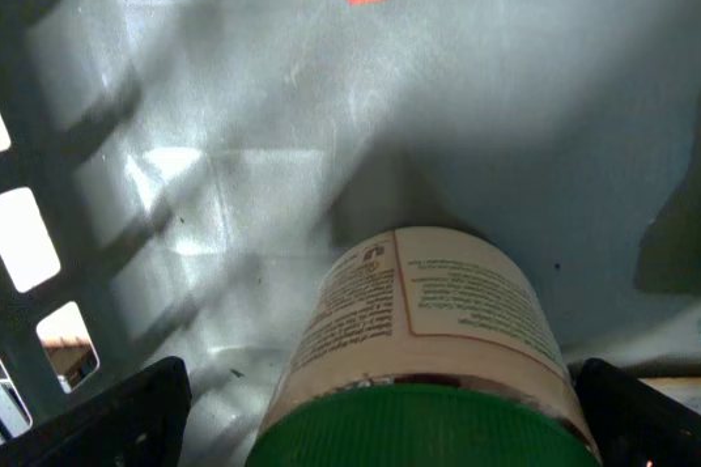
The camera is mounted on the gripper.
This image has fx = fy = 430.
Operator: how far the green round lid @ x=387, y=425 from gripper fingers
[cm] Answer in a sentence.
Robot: The distance separating the green round lid @ x=387, y=425 from the fingertips is 3.8 centimetres.
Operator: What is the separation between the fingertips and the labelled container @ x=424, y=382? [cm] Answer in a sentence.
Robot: The labelled container @ x=424, y=382 sits 3.4 centimetres from the gripper's fingertips.
